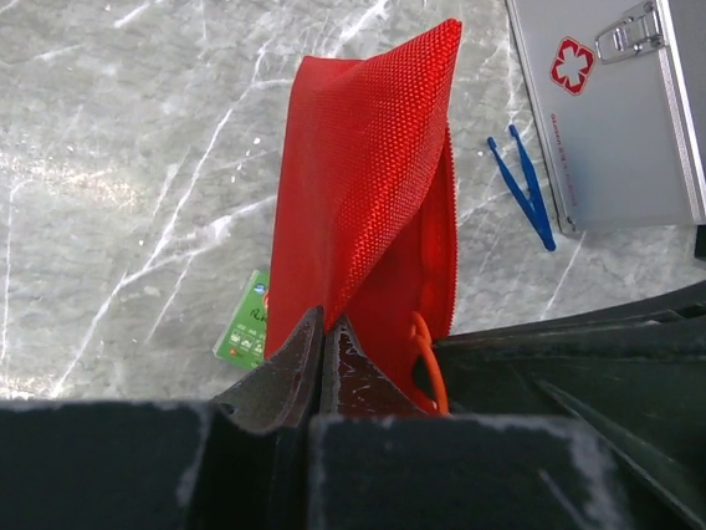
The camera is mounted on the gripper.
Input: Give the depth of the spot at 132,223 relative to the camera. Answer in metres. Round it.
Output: 0.28 metres
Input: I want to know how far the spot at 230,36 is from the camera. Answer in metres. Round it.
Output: 0.30 metres
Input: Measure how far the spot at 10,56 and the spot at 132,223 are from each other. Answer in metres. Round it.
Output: 0.11 metres
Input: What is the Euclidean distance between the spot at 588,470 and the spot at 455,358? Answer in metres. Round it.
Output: 0.11 metres
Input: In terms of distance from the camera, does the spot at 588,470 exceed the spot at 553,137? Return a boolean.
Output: false
